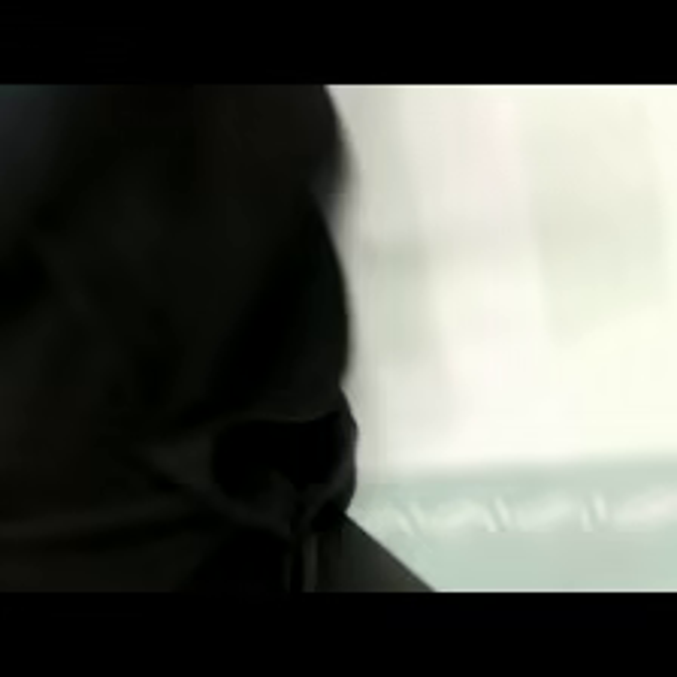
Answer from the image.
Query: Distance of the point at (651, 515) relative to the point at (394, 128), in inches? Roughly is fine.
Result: Roughly 7 in.
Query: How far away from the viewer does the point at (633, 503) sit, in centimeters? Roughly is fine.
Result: Maybe 25 cm.
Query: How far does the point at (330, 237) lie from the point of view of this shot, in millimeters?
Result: Maybe 280 mm.
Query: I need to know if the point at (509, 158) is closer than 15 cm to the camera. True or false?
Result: false
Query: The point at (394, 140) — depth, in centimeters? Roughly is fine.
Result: The depth is 26 cm.
